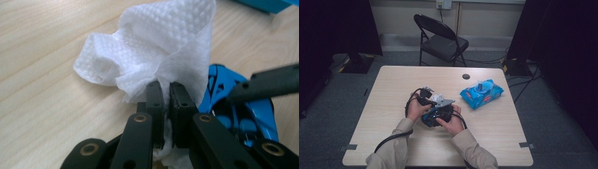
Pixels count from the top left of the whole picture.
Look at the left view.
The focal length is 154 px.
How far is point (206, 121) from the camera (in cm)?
6.1
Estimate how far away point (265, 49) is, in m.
0.170
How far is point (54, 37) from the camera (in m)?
0.115
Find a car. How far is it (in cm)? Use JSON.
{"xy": [240, 113], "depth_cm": 10.3}
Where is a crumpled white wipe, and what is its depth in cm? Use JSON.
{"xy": [159, 46], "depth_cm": 9.6}
